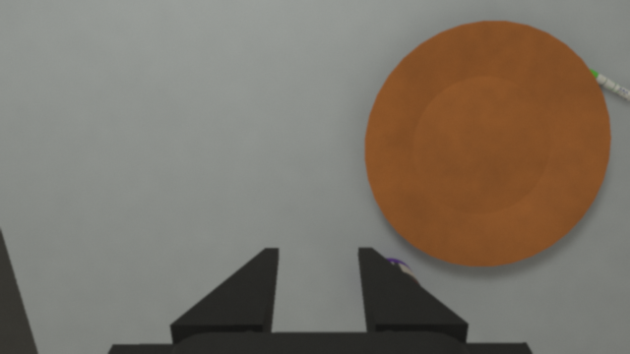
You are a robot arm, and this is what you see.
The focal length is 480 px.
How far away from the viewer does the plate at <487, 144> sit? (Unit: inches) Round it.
21
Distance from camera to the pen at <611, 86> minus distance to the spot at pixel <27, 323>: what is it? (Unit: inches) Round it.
-34
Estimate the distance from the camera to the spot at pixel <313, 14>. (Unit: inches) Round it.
21
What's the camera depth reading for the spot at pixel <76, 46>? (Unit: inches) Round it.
21
